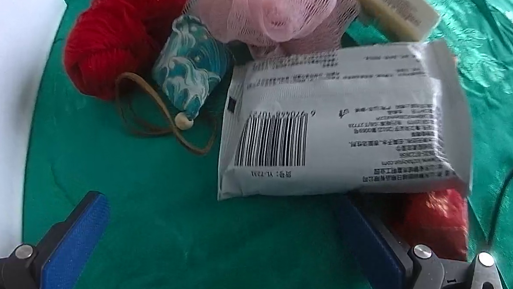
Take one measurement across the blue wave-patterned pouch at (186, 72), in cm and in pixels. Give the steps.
True size: about 3.7 cm
Edges: (160, 54), (213, 90)
Size in pixels = sqrt((213 - 160)^2 + (90 - 54)^2) = 64 px
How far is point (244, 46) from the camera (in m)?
0.15
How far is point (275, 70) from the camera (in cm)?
13.1
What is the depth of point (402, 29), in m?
0.12
